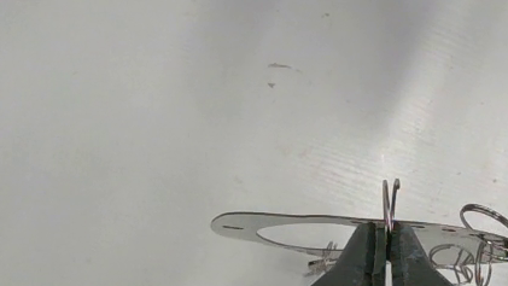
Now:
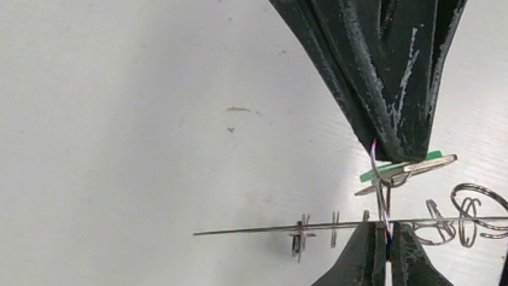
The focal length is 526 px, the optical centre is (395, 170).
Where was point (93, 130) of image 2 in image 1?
[141, 77]
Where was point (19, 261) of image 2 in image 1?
[63, 195]
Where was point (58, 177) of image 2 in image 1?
[105, 119]
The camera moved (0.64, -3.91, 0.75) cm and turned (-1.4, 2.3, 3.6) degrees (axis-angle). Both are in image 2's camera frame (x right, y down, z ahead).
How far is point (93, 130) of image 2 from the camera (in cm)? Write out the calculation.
Same point in image 1: (141, 77)
Lens distortion: small
Without the rotation = (141, 77) rotated by (1.4, -2.3, -3.6) degrees = (107, 79)
Shift in y = 79 - 130 = -51 px
Pixels from centre = 79 - 170 = -91 px
Depth = (focal length * move down - pixels from centre * move ahead) / shift = (526 * (-3.91) - (-91) * 0.75) / (-51) = (-2056.66 - (-68.25)) / (-51) = -1988.41 / (-51) = 39.0 cm
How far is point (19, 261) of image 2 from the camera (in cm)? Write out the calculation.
Same point in image 1: (63, 195)
Lens distortion: too large to triangulate
Estimated depth ≈ 36.7 cm
